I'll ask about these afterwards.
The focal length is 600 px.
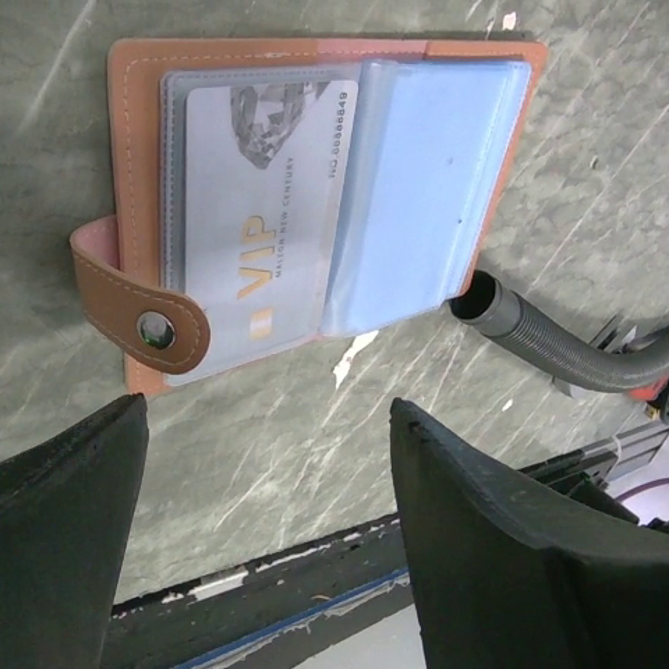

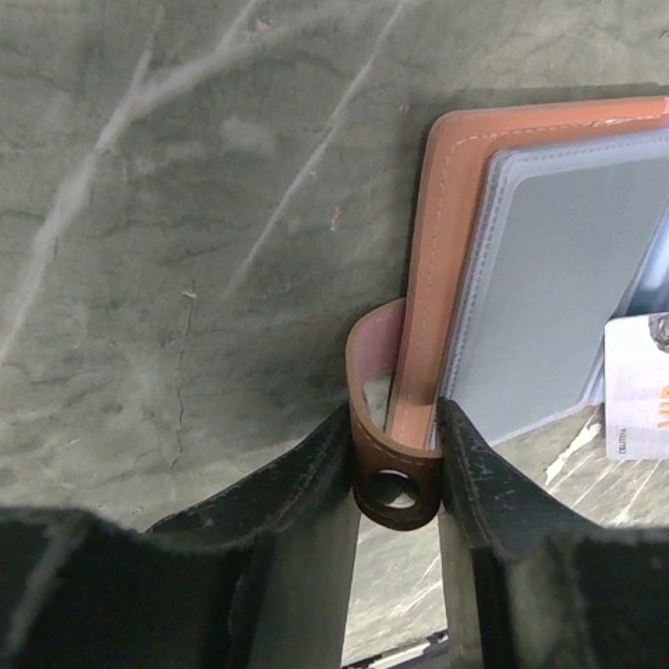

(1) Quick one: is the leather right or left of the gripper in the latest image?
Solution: right
